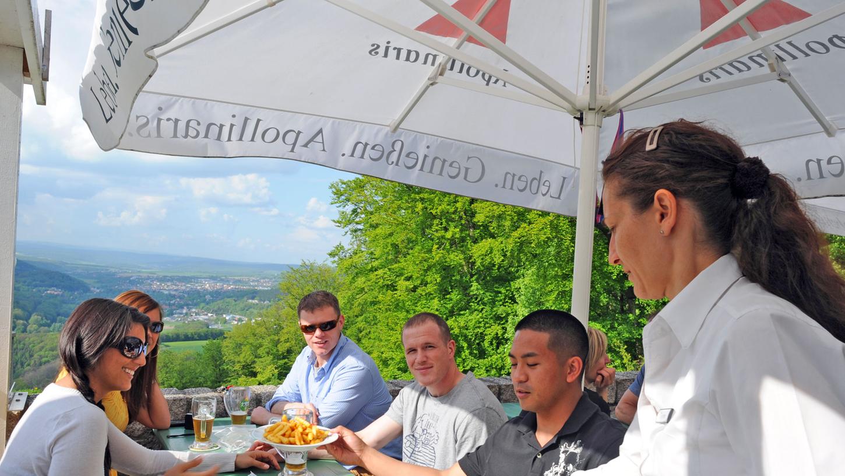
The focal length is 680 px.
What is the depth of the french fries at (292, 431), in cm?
287.5
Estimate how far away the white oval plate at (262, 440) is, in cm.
279.1
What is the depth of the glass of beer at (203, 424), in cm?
338.7
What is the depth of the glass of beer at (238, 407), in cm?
371.1
